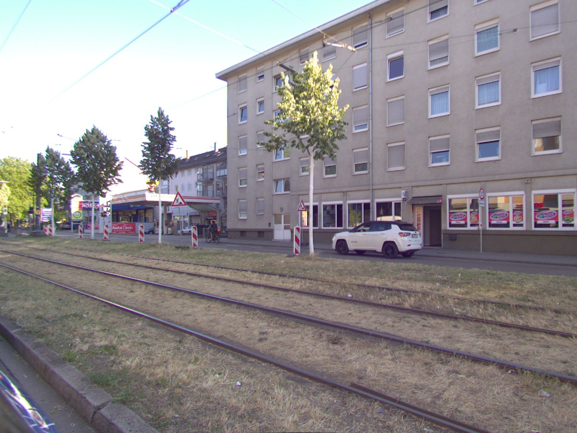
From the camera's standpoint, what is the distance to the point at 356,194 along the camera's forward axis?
23.4 metres

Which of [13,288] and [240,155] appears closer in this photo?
[13,288]

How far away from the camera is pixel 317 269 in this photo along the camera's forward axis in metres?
10.8

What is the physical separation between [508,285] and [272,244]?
773 inches

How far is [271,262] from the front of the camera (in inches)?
507

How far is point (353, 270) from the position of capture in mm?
10153

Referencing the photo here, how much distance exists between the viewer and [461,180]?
61.9ft

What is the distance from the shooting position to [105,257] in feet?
52.8

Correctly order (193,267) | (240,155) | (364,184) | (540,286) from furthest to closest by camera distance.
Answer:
(240,155), (364,184), (193,267), (540,286)

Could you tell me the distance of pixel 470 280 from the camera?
8.09 meters

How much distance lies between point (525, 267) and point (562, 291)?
21.5ft

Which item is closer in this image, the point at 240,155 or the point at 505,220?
the point at 505,220

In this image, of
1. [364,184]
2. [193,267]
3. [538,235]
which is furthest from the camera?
[364,184]

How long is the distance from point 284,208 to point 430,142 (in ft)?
39.1

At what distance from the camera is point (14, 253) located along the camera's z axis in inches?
764

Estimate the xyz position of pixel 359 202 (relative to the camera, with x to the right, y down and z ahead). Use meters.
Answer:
(4.65, -0.89, 23.27)

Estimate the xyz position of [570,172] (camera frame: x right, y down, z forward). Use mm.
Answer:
(12684, -1936, 15640)

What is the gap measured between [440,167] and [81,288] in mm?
17854

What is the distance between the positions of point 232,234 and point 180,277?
22.2m

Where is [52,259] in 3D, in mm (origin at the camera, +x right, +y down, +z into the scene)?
(-10134, 1781, 15948)

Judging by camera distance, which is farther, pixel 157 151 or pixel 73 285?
pixel 157 151

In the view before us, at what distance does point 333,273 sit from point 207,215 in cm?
5384

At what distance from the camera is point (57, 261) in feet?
48.8
